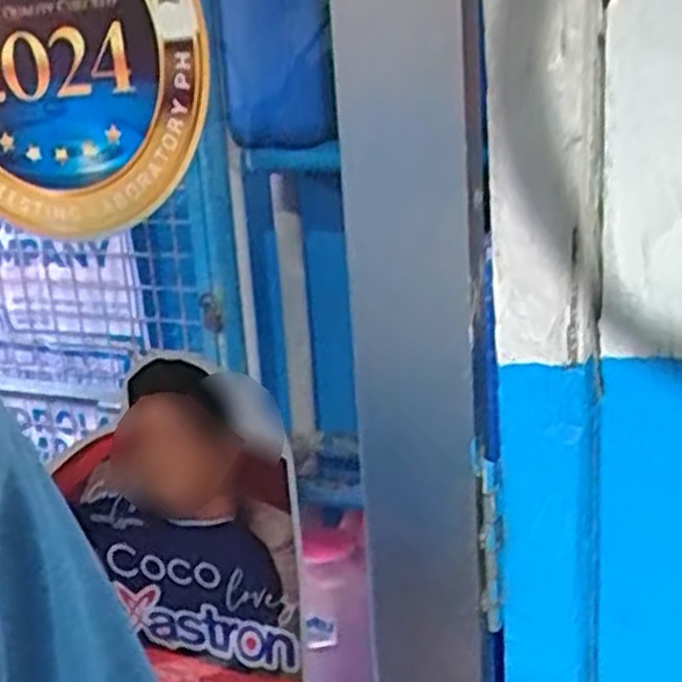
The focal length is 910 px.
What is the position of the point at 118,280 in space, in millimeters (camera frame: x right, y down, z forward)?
(-352, -96, 1453)

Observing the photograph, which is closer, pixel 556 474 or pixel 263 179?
pixel 556 474

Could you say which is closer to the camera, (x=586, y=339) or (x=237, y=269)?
(x=586, y=339)

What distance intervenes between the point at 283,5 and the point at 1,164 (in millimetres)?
875

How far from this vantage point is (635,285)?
1.049 feet

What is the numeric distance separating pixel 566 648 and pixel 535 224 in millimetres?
174

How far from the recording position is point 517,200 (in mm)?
312

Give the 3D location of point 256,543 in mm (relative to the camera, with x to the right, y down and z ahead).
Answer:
(-38, 92, 413)

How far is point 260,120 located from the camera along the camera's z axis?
126.4 cm

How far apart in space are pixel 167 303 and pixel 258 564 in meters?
1.044

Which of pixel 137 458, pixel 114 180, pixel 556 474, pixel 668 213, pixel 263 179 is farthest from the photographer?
pixel 263 179

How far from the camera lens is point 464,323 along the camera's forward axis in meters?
0.339

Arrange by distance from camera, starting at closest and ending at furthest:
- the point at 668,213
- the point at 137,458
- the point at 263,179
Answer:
the point at 668,213
the point at 137,458
the point at 263,179

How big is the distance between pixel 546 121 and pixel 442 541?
6.89 inches

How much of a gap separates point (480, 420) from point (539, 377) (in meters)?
0.030

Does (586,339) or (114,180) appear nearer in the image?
(586,339)

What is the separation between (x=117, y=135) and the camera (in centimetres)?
37.6

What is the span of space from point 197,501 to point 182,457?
2.2cm

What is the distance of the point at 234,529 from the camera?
415mm

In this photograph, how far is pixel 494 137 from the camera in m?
0.312

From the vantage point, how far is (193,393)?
1.351 feet

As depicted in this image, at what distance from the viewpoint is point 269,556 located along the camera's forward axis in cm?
41.2

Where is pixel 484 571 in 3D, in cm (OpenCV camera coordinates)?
(5.8, 9.3, 36.4)
